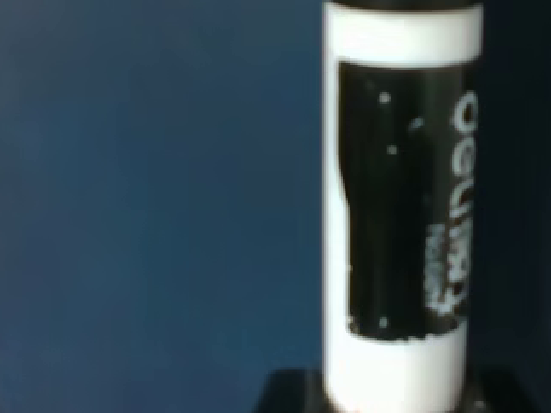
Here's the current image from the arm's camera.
pixel 94,152 distance from viewpoint: 137 mm
straight-line distance pixel 94,152 to pixel 31,111: 10 mm
depth reading for pixel 31,111: 137 mm
camera depth of pixel 50,23: 132 mm
pixel 28,28 distance from lens: 133 mm
pixel 217,63 depth: 128 mm
